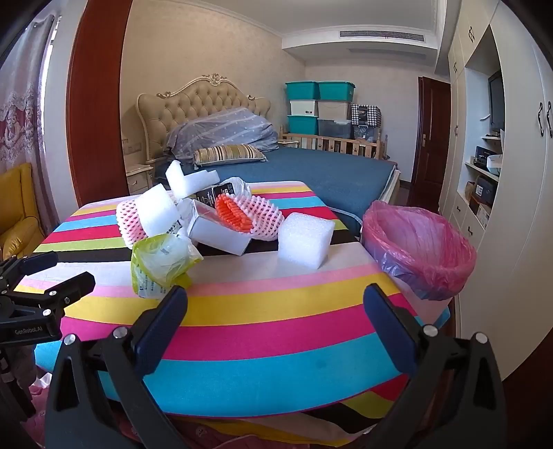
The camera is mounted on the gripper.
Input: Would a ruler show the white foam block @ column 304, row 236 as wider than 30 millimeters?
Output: yes
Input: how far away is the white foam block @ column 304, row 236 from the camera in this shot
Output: Depth: 279 millimeters.
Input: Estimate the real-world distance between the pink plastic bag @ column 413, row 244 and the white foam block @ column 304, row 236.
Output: Roughly 318 millimeters.
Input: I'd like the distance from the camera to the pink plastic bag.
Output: 421 millimeters, roughly.
